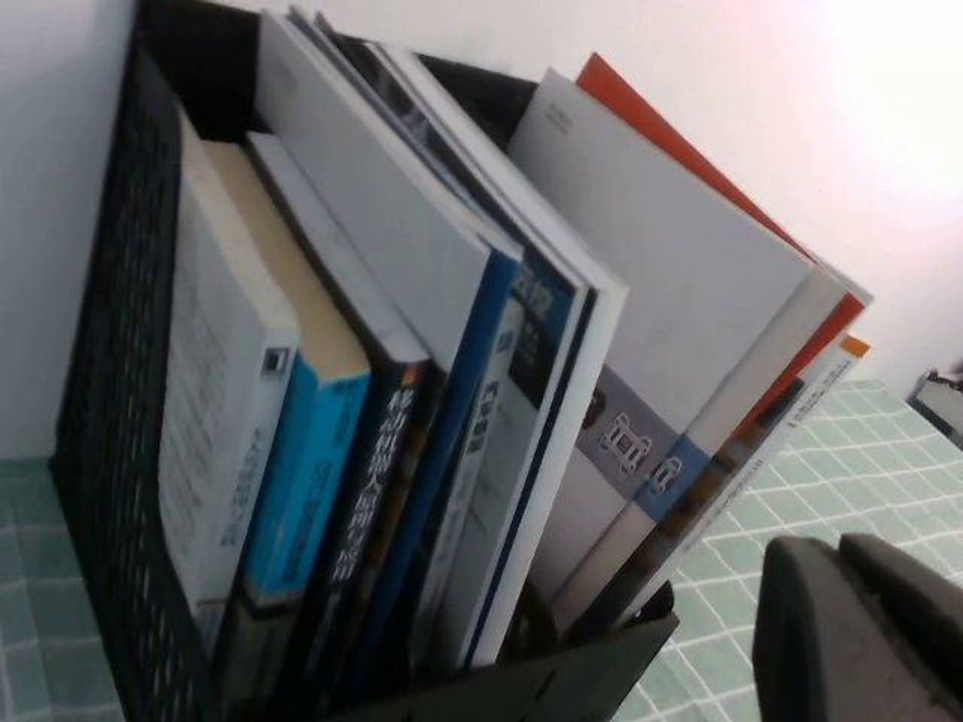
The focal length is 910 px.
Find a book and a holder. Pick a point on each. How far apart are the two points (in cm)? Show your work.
Book: pixel (235, 334), depth ~ 30.8 cm
Holder: pixel (191, 48), depth ~ 41.6 cm
Offset across the image ~ 14.2 cm
Depth offset = 41.6 - 30.8 = 10.8 cm
Distance = sqrt(offset across the image**2 + depth offset**2) = sqrt(14.2**2 + 10.8**2) = 17.8 cm
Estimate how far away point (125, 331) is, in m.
0.426
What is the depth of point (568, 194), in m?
0.493
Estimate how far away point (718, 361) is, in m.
0.417
